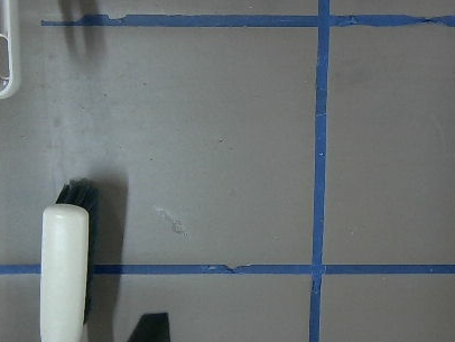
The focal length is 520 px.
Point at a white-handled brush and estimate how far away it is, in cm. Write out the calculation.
Pixel: (68, 223)
Opposite edges: (40, 290), (87, 293)
Size in pixels = √((87 - 40)² + (293 - 290)²) = 47 px
Physical size ≈ 4.0 cm
Distance = focal length · physical size / size in pixels = 520 · 4.0 / 47 = 44.3 cm
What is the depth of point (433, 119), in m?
0.48
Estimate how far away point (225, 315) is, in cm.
52.3
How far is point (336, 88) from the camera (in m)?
0.47
